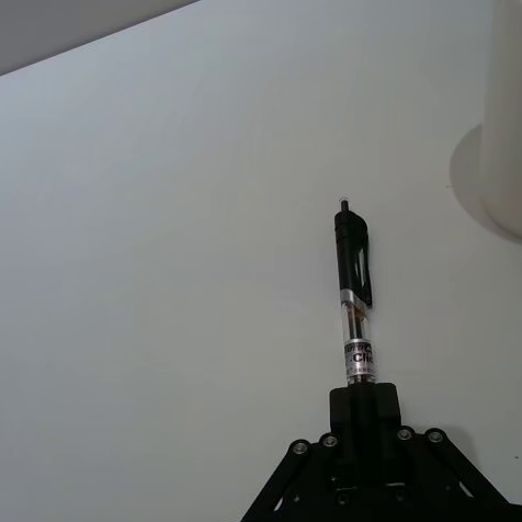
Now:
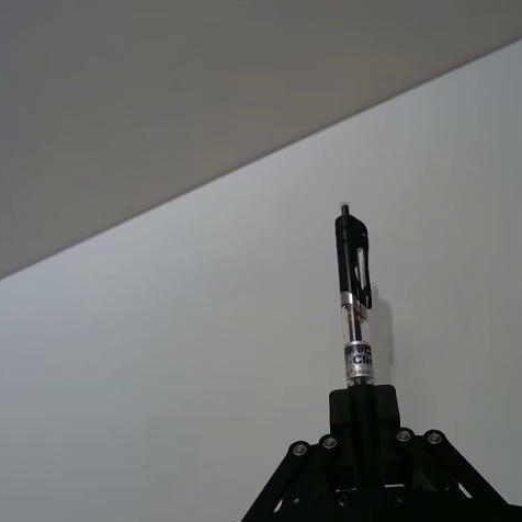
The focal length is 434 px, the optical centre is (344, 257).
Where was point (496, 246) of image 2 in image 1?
[402, 145]
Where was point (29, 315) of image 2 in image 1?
out of view
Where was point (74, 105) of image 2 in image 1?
out of view
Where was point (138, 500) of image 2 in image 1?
out of view
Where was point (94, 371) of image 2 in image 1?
out of view
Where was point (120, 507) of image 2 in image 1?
out of view
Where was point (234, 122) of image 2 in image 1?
out of view
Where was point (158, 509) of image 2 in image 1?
out of view
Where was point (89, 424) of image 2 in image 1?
out of view
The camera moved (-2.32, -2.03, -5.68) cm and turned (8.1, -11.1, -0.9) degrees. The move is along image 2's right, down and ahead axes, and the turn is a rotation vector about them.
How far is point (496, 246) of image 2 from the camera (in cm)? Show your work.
Match in image 1: (402, 145)
Lens distortion: small
Without the rotation = (402, 145) rotated by (-8.1, 11.1, 0.9) degrees = (490, 207)
Shift in y = 207 − 246 = -39 px
Pixels from centre = 207 − 257 = -50 px
Depth = (focal length × move down − pixels from centre × move ahead) ÷ shift = (434 × (-2.03) − (-50) × (-5.68)) ÷ (-39) = (-881.02 − 284) ÷ (-39) = -1165.02 ÷ (-39) = 29.9 cm
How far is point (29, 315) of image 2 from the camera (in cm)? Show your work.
Match in image 1: out of view, so can't triangulate
Depth by eye ≈ 36.6 cm
